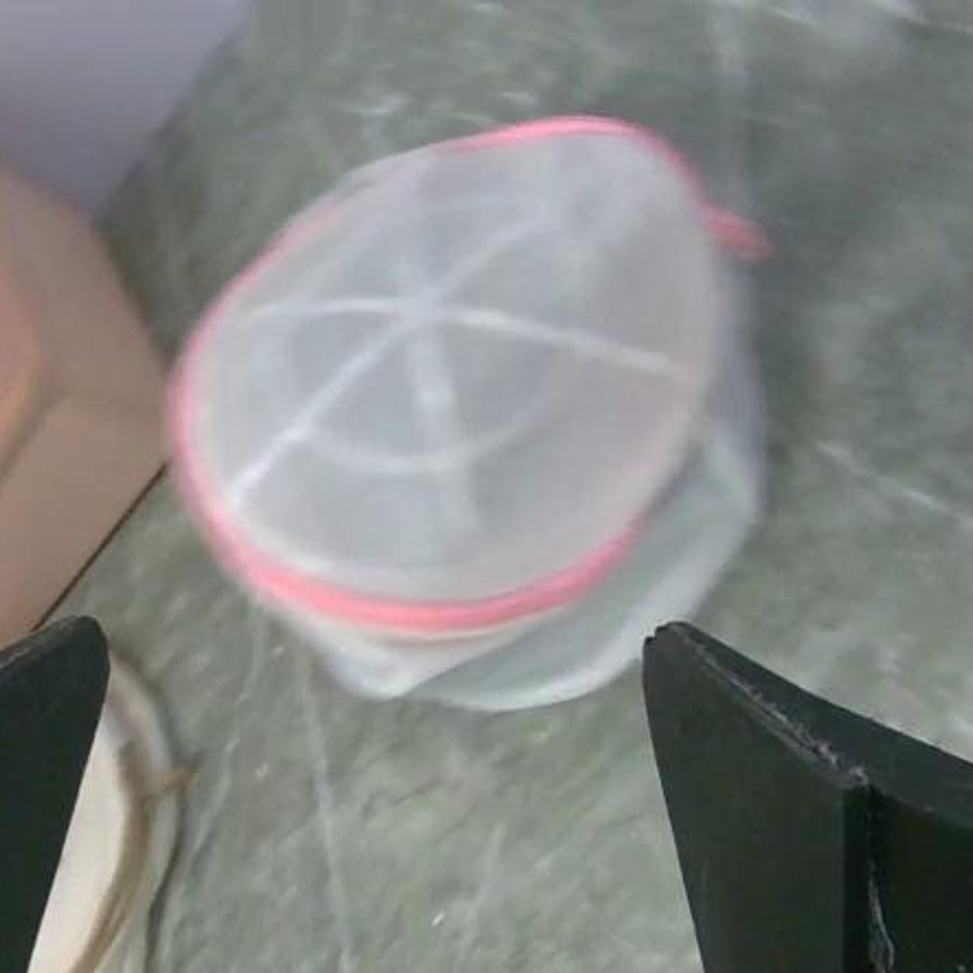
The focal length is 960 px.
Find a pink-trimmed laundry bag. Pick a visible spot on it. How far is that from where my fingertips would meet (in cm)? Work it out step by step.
Where the fingertips would meet: pixel (373, 642), depth ≈ 14.9 cm
Pink-trimmed laundry bag: pixel (466, 394), depth ≈ 24.2 cm
Ahead = object depth - fingertip depth = 24.2 - 14.9 = 9.3 cm
Right of the fingertips ≈ 2.0 cm
Down from the fingertips ≈ -5.1 cm
Total distance = √(ahead² + right² + down²) = √(9.3² + 2.0² + (-5.1)²) = 10.8 cm
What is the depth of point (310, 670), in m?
0.421
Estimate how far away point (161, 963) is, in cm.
44.5
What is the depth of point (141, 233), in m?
0.556
